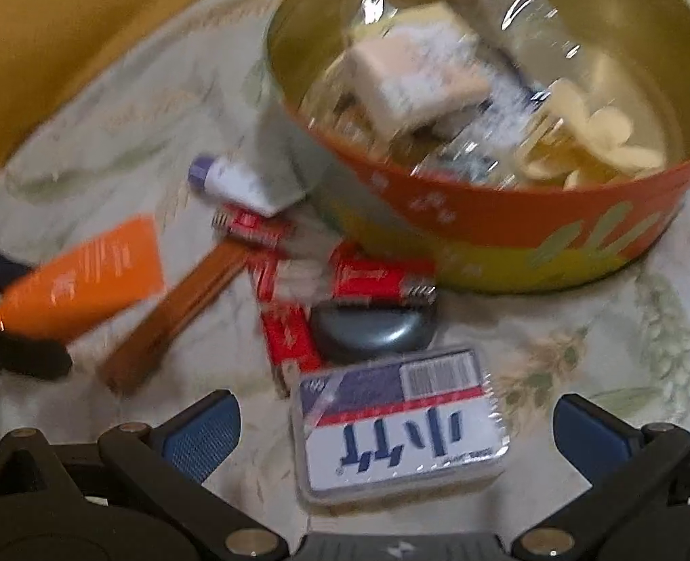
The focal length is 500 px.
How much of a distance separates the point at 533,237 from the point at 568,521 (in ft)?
0.528

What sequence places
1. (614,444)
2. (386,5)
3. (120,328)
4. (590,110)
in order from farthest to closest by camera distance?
(386,5) → (590,110) → (120,328) → (614,444)

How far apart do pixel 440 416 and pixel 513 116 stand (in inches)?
7.43

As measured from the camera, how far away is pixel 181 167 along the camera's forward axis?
0.326 meters

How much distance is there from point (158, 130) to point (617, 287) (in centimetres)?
32.2

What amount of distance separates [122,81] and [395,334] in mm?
311

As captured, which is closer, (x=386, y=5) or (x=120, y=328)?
(x=120, y=328)

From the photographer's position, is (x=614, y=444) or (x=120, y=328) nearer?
(x=614, y=444)

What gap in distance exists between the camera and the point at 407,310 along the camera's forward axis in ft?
0.758

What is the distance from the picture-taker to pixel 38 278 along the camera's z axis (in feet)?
0.615

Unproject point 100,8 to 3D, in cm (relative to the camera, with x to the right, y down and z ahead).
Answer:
(-21.1, -22.3, 34.3)

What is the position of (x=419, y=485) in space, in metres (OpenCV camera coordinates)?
(0.028, 0.082, 0.188)

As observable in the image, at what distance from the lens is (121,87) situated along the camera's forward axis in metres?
0.363

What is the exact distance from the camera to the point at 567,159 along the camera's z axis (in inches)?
8.89

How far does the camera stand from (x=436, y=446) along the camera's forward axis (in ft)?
0.617

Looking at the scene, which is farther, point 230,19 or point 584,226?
point 230,19

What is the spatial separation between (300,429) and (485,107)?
0.706ft

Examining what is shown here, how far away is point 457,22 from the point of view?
307 mm

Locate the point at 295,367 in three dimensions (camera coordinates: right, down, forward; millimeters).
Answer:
(-24, 41, 235)

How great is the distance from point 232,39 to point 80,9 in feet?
0.449

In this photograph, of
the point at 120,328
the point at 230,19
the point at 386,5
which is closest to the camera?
the point at 120,328

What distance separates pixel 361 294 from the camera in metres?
0.228

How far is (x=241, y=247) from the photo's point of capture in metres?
0.284
